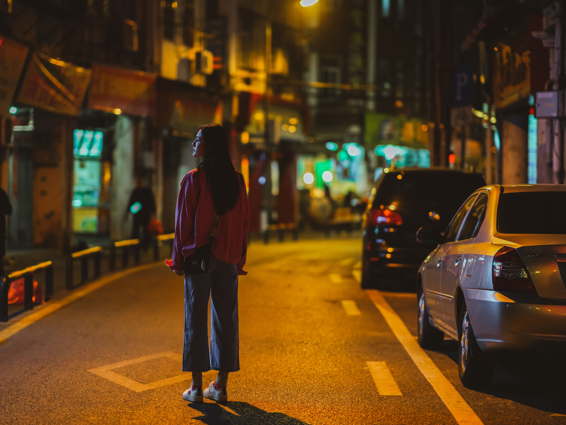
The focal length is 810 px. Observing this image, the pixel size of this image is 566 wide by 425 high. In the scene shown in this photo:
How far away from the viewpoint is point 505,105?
1733 cm

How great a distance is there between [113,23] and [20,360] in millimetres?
15250

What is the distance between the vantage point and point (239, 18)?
97.4ft

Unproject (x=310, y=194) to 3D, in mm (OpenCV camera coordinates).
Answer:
(1212, -802, 35637)

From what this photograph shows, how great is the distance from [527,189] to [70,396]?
12.7ft

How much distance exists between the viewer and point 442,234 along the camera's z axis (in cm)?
778

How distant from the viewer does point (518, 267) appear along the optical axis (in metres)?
5.59

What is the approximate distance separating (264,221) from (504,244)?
27166mm

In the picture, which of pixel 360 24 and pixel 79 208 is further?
pixel 360 24

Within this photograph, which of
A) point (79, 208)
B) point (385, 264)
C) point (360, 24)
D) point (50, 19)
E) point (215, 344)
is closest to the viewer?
point (215, 344)

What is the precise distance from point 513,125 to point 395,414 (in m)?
14.0

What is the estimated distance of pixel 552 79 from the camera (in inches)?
517

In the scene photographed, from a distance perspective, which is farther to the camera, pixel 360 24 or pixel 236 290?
pixel 360 24

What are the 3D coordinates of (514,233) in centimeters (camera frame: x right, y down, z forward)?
(171, 16, 598)

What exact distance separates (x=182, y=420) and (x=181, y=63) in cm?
2138

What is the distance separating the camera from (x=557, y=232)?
6.08 metres

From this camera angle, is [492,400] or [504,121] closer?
[492,400]

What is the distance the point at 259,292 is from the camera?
12.4 meters

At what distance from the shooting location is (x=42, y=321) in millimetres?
9405

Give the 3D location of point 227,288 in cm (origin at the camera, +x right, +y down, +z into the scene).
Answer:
(-39, 53, 559)

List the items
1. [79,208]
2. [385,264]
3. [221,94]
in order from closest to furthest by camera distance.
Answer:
[385,264]
[79,208]
[221,94]

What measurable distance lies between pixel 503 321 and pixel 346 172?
35.4m

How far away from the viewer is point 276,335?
8545mm
